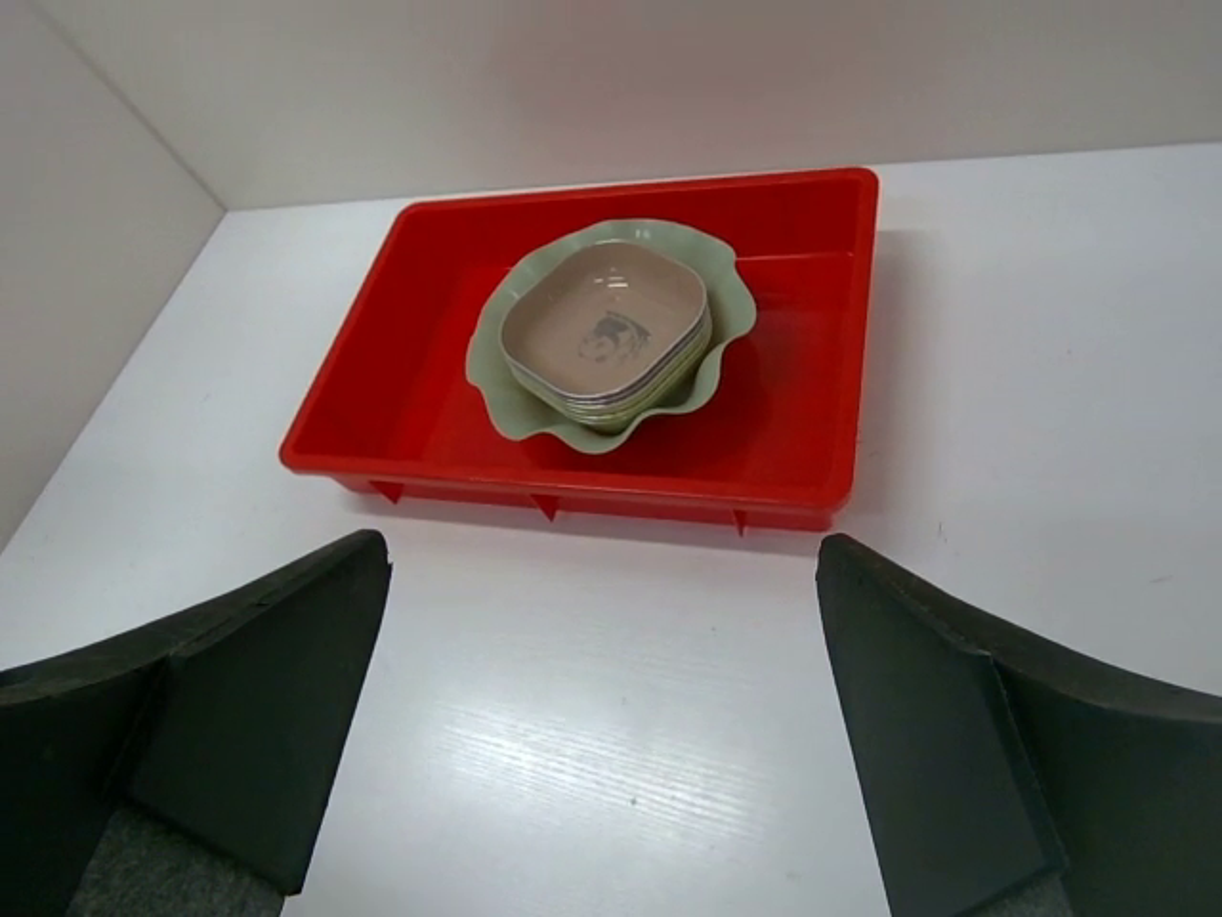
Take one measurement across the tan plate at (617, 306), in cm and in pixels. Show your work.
Real size ≈ 14.4 cm
Edges: (536, 378), (675, 261)
Size in the image = √((675 - 536)² + (378 - 261)²) = 182 px
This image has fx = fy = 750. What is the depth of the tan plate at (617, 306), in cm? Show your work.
Depth = focal length × real size / size in the image = 750 × 14.4 / 182 = 59.3 cm
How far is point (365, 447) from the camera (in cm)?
64.9
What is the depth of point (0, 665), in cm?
64.5
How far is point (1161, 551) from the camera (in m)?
0.44
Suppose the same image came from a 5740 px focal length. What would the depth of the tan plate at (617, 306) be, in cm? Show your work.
Depth = focal length × real size / size in the image = 5740 × 14.4 / 182 = 454.2 cm
